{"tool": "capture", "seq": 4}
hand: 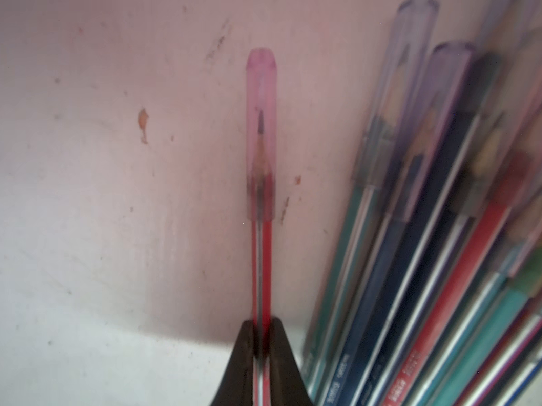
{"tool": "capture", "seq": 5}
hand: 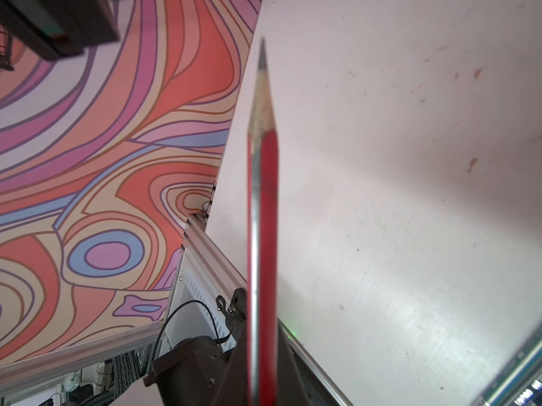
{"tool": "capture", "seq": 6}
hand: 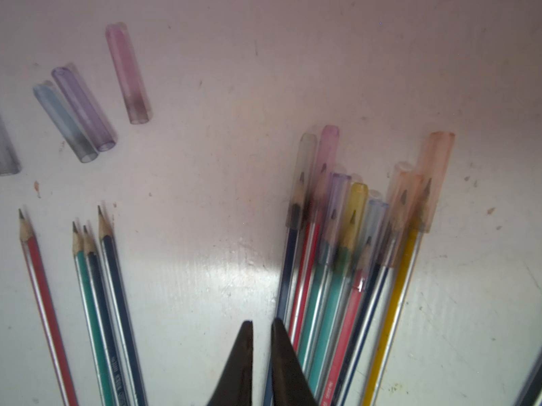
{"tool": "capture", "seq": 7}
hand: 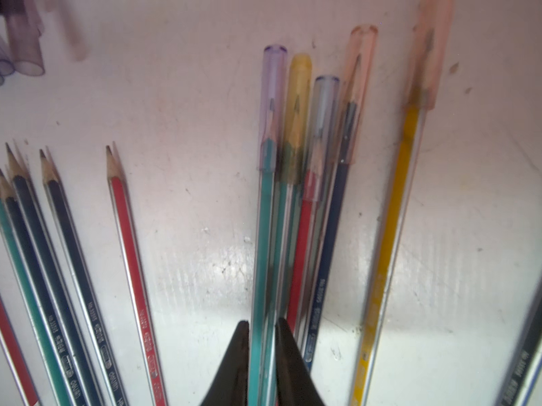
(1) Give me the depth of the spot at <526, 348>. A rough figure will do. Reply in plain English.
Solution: That's 10cm.
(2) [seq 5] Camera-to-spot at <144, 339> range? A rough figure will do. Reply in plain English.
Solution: Estimated at 53cm.
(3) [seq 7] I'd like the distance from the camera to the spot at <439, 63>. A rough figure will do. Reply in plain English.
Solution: About 9cm from the camera.
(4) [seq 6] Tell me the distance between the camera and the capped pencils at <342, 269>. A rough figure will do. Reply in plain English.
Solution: It's roughly 13cm from the lens.
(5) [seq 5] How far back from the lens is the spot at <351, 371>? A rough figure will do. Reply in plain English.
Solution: Looks like 24cm.
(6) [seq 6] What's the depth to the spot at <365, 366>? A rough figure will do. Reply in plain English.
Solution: Around 14cm.
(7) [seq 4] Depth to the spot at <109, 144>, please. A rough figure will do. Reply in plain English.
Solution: About 8cm.
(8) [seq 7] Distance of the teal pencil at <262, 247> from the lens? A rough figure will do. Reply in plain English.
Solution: I'd say 11cm.
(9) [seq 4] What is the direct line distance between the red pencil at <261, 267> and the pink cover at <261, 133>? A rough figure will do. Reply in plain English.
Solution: They're about 5cm apart.
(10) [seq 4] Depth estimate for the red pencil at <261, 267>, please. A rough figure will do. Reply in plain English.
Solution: The camera is 9cm from the red pencil at <261, 267>.
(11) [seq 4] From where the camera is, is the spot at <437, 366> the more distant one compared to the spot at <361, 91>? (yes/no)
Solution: Yes.
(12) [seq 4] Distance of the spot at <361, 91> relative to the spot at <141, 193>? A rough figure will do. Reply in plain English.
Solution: It comes to 8cm.
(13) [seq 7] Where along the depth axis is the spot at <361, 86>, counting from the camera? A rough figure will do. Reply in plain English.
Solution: 10cm from the camera.
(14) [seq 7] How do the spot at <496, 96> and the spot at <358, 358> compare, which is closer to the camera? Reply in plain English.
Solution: That would be the spot at <496, 96>.
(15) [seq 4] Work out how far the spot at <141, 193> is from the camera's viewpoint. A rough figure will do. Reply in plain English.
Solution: The camera is 8cm from the spot at <141, 193>.
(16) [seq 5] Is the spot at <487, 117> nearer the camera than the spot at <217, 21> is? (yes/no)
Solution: Yes.
